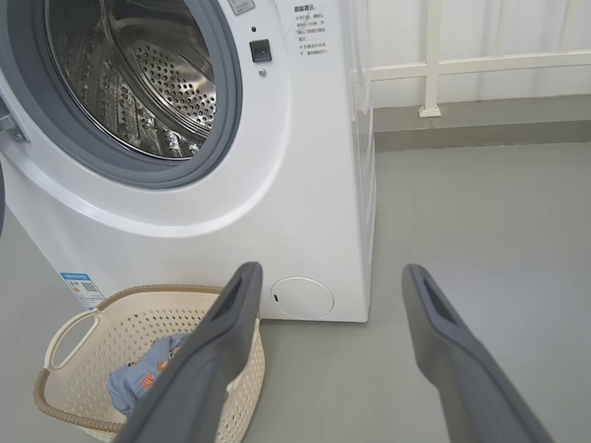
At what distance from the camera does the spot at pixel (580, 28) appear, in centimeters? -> 94.2 cm from the camera.
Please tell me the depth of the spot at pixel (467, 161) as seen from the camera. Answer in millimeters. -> Looks like 1006 mm.
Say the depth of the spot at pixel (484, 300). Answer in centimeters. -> Somewhere near 60.6 cm.
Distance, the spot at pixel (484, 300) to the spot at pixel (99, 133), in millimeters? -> They're about 680 mm apart.
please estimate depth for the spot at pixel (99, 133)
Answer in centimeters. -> 55.3 cm or so.
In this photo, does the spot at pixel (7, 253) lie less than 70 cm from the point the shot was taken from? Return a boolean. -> False
